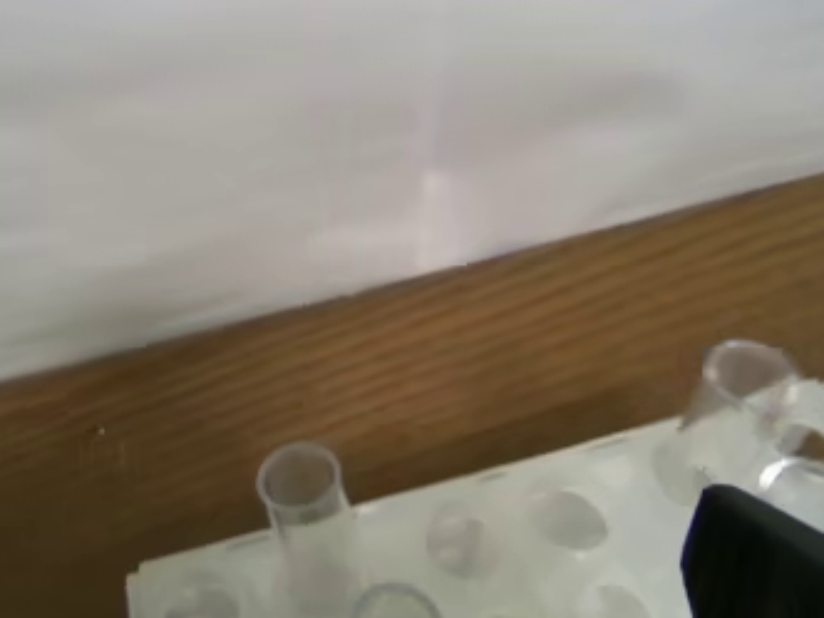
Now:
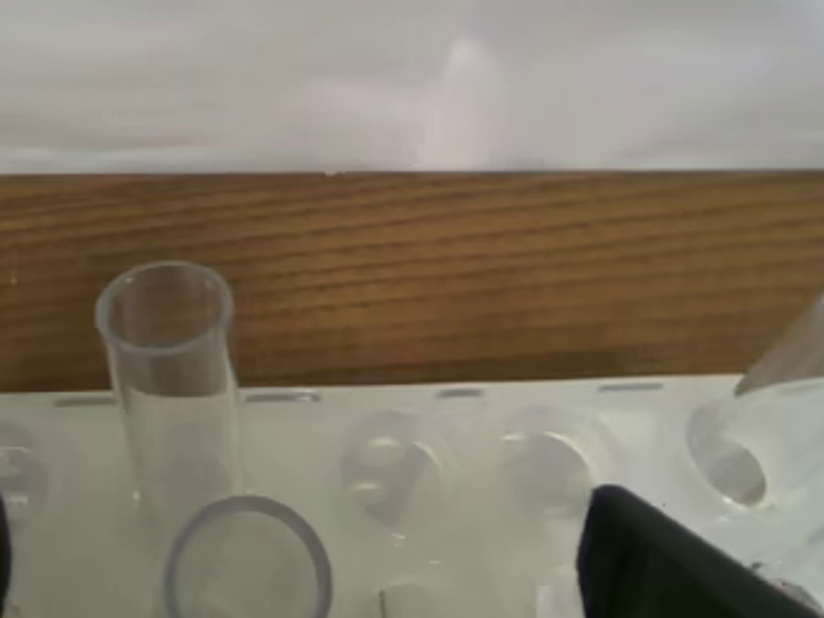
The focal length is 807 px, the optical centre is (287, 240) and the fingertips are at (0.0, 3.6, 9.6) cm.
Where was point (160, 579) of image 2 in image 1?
out of view
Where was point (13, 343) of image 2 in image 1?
[140, 499]
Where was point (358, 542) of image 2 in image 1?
[450, 595]
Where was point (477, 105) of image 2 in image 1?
[453, 215]
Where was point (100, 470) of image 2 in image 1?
[269, 587]
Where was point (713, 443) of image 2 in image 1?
[673, 468]
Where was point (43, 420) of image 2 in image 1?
[222, 562]
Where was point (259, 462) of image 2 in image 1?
[372, 555]
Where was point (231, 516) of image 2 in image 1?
[374, 600]
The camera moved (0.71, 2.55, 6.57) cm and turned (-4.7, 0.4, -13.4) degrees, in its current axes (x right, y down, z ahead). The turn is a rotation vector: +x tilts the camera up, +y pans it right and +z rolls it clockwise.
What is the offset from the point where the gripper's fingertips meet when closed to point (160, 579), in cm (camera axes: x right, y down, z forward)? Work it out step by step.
Same point in image 1: out of view, so can't triangulate
Depth by eye ≈ 11.8 cm
Right of the camera = (x - centre x) · depth / focal length = (160 - 287) · 11.8 / 807 = -1.9 cm
Down from the camera = (y - centre y) · depth / focal length = (579 - 240) · 11.8 / 807 = 5.0 cm
Offset = (right, down, depth) - fingertips = (-1.9, 5.0, 11.8) - (0.0, 3.6, 9.6) = (-1.9, 1.4, 2.2) cm
If I closed now, would that point be between the fingertips? no
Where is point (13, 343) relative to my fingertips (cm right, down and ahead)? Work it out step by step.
Same point in image 1: (140, 499)
Lens distortion: small
Without the rotation = (140, 499) rotated by (4.7, -0.4, 13.4) degrees = (90, 388)
Parallax in x = 90 - 13 = 77 px
Pixels from centre = 90 - 287 = -197 px
Depth = (focal length · move right - pixels from centre · move ahead) / parallax = (807 · 0.71 - (-197) · 6.57) / 77 = (572.97 - (-1294.29)) / 77 = 1867.26 / 77 = 24.3 cm
Right of the camera = (x - centre x) · depth / focal length = (13 - 287) · 24.3 / 807 = -8.3 cm
Down from the camera = (y - centre y) · depth / focal length = (343 - 240) · 24.3 / 807 = 3.1 cm
Offset = (right, down, depth) - fingertips = (-8.3, 3.1, 24.3) - (0.0, 3.6, 9.6) = (-8.3, -0.5, 14.7) cm
If I closed now, would that point be between the fingertips? no
